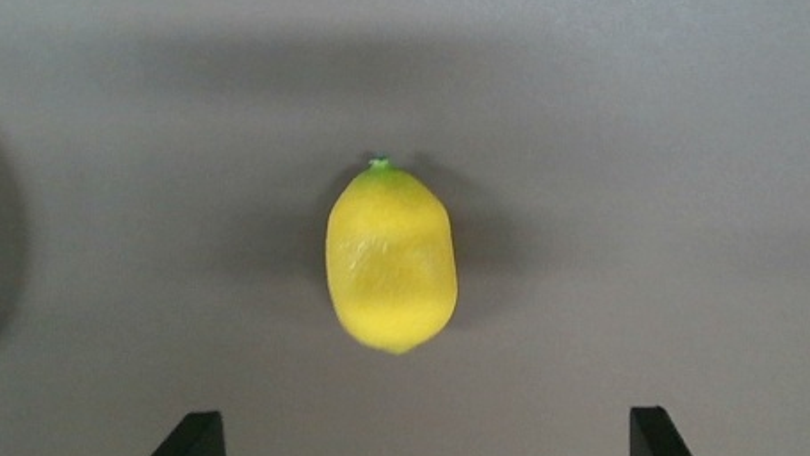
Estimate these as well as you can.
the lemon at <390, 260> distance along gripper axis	14.0 cm.
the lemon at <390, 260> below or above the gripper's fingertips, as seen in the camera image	Above.
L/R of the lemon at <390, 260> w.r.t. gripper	Left.
